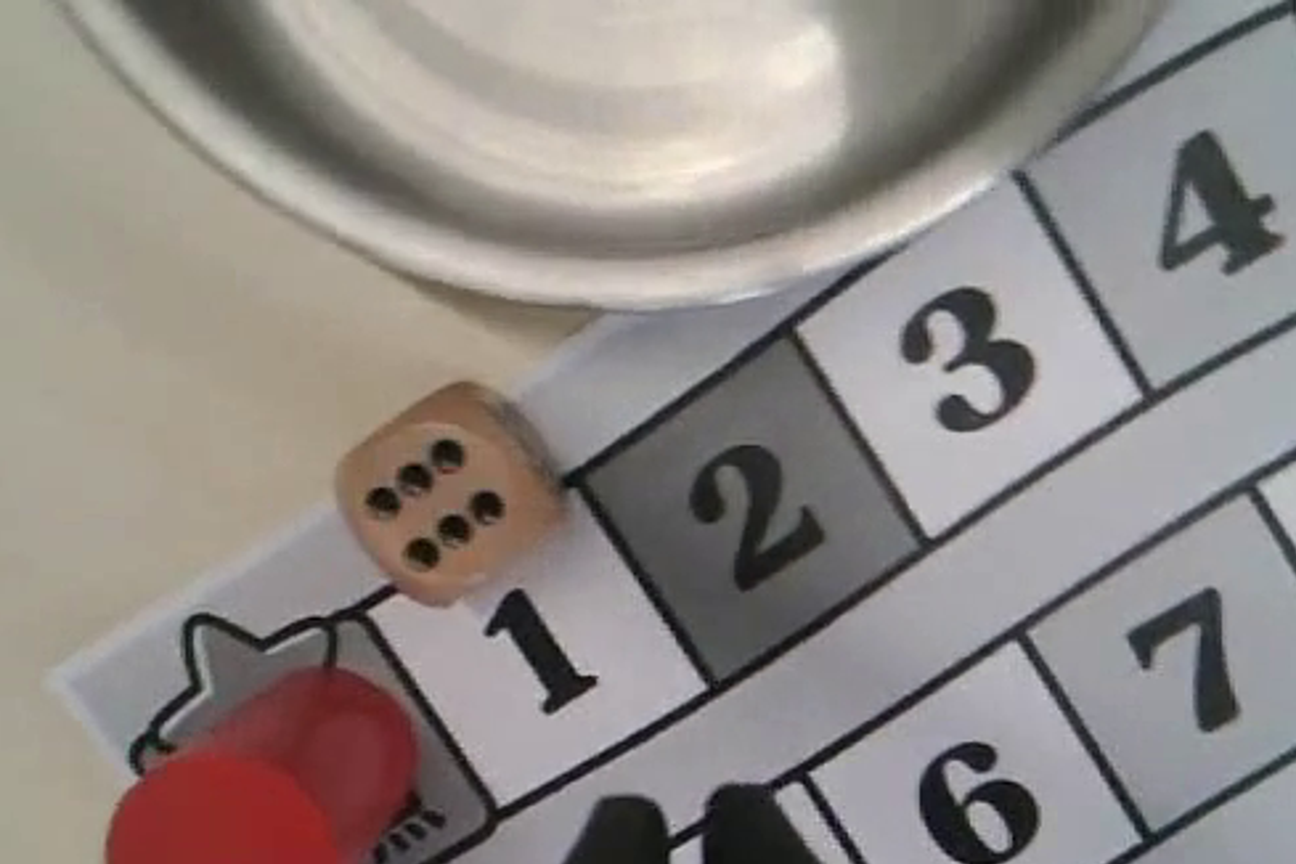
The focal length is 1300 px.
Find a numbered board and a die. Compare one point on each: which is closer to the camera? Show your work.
Numbered board: at (1042, 541), depth ≈ 23.0 cm
Die: at (449, 491), depth ≈ 20.3 cm
Depths: 20.3 < 23.0
Closer to the camera: die
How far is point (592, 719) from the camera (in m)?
0.239
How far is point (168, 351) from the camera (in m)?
0.231
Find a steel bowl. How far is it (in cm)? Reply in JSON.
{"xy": [571, 152], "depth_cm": 22.0}
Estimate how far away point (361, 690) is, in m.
0.235
